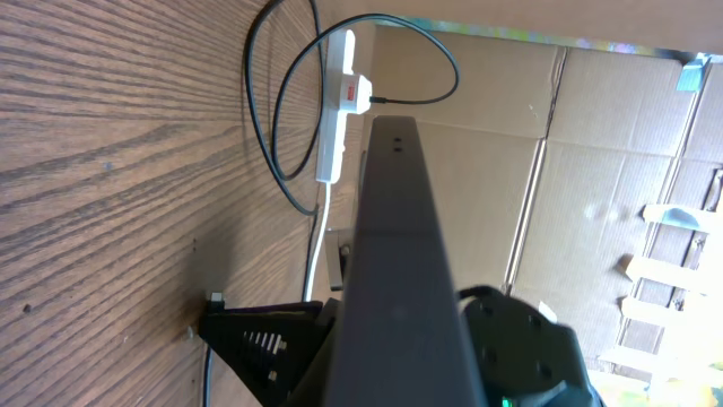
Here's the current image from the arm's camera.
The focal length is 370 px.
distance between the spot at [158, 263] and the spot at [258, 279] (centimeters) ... 16
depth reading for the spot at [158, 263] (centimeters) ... 20
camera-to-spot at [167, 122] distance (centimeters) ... 19
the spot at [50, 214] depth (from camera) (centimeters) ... 13
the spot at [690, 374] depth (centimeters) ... 95
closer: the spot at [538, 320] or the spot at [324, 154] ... spot at [538, 320]
